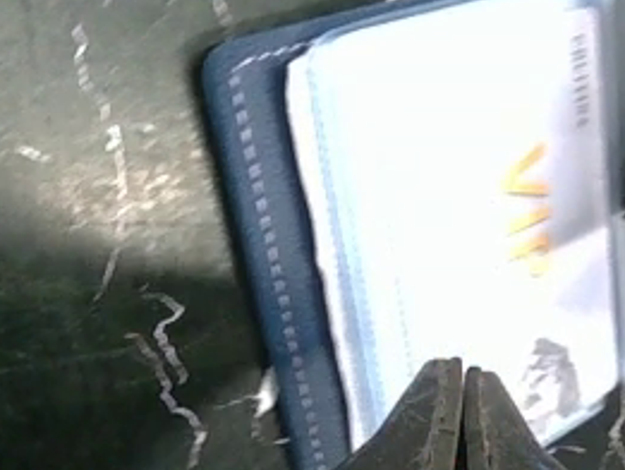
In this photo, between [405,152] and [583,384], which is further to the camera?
[583,384]

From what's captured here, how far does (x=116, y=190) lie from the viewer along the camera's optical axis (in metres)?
0.15

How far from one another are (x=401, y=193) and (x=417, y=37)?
0.03 metres

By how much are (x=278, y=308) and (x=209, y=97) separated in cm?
3.7

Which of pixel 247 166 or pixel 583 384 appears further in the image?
pixel 583 384

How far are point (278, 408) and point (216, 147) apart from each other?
1.93 inches

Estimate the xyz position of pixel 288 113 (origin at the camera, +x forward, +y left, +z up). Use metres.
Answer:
(0.152, 0.003, 0.019)

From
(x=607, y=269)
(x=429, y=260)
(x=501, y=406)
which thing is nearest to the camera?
(x=501, y=406)

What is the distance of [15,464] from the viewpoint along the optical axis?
0.15m

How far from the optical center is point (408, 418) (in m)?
0.11

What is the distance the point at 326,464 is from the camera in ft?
0.58

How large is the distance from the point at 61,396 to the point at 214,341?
2.6 cm

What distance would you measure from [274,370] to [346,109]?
0.05 m

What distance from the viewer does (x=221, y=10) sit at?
0.15 meters

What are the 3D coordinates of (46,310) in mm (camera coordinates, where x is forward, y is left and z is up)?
(144, 38, -11)

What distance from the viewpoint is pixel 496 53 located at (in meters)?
0.17

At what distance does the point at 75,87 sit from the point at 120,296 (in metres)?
0.03

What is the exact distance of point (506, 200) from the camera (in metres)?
0.18

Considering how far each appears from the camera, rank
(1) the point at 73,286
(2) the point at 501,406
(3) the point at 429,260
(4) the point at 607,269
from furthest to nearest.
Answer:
(4) the point at 607,269, (3) the point at 429,260, (1) the point at 73,286, (2) the point at 501,406

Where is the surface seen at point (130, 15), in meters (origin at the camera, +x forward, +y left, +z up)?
(0.143, 0.026, 0.032)

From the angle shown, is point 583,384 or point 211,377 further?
point 583,384

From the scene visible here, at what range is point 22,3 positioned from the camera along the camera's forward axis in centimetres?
13.5

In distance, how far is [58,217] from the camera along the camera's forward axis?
0.14 meters
